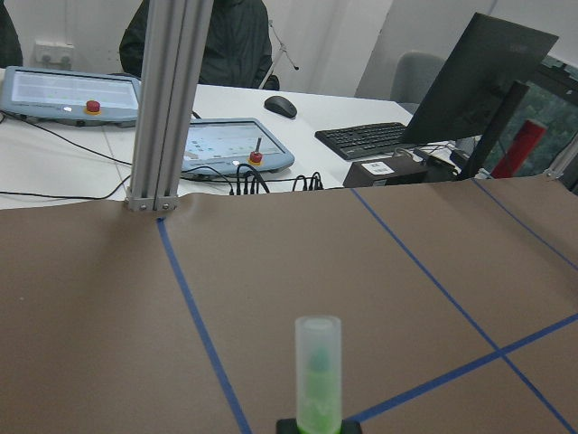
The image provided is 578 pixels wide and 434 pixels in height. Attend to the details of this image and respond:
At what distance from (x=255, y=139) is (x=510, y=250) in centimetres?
63.0

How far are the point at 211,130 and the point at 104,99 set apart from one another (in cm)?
26.0

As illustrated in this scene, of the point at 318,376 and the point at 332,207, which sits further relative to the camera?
the point at 332,207

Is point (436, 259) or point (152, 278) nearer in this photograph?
point (152, 278)

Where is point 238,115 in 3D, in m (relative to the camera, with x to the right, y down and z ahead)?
(-0.146, -0.302, 1.221)

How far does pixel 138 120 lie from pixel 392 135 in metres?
1.03

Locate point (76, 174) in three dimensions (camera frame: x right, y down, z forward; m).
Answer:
(-0.406, -0.084, 0.799)

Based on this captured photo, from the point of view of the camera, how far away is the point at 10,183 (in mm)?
730

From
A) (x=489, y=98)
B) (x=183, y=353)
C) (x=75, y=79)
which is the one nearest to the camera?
(x=183, y=353)

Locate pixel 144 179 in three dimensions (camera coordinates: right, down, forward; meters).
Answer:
(-0.197, -0.054, 0.570)

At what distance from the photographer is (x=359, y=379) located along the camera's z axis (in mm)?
493

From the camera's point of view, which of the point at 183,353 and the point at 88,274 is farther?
the point at 88,274

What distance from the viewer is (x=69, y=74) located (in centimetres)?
104.2

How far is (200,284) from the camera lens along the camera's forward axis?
1.751 ft

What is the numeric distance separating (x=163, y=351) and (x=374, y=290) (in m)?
0.32

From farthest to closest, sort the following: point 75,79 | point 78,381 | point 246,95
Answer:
point 246,95 → point 75,79 → point 78,381

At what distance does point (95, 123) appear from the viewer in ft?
3.07

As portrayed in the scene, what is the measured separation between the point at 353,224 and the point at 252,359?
0.35 metres

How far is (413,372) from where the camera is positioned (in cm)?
52.3

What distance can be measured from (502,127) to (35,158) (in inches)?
43.49

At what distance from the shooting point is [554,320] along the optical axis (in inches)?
27.48

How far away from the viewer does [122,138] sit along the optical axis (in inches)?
37.01

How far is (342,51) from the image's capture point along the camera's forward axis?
7.903ft
